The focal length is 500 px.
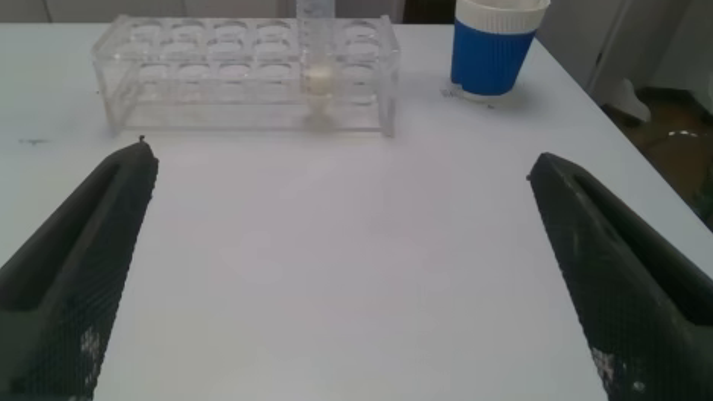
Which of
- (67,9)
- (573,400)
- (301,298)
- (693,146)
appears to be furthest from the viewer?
(693,146)

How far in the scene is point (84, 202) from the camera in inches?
3.59

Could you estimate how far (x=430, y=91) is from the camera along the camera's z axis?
1.578ft

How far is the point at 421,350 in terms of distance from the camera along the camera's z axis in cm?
26.9

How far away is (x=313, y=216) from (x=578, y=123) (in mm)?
261

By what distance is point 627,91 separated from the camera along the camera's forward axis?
69.74 inches

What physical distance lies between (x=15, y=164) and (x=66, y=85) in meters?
0.128

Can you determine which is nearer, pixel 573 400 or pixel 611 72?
pixel 573 400

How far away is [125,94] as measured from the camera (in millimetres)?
402

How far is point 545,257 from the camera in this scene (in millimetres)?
327

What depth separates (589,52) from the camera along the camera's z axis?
1595 mm

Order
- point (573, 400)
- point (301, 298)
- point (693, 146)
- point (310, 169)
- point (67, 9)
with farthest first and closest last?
point (693, 146), point (67, 9), point (310, 169), point (301, 298), point (573, 400)

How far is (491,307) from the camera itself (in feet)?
0.966

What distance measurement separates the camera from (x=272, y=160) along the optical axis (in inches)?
15.02

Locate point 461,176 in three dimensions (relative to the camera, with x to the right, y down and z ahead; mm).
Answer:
(78, -18, 384)

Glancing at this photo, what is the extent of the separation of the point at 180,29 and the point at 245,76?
0.272ft

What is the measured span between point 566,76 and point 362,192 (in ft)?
0.939

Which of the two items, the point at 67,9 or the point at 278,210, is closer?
the point at 278,210

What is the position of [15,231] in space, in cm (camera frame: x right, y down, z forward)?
(-22.8, 2.1, 30.6)

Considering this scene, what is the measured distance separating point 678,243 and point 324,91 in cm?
26.6

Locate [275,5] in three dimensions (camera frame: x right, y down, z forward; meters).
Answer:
(-0.180, -0.435, 1.073)

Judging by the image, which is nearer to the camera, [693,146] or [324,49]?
[324,49]

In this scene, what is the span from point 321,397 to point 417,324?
68 millimetres
